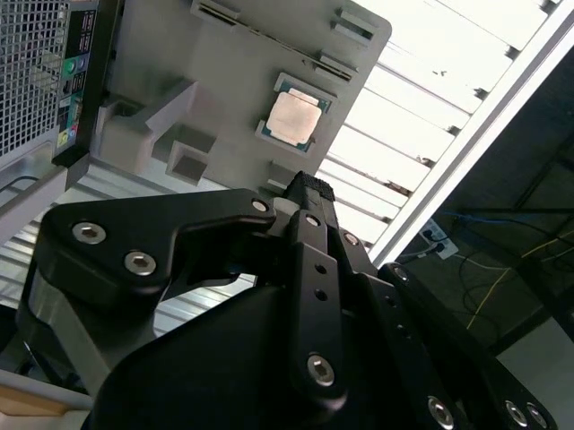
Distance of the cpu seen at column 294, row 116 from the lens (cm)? 33.0 centimeters
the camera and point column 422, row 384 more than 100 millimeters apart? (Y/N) N
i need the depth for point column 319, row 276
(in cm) 9.1 centimeters
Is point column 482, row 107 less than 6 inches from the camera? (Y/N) N
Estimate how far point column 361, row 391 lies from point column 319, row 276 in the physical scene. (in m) 0.029 meters
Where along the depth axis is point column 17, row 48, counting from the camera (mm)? 223 millimeters
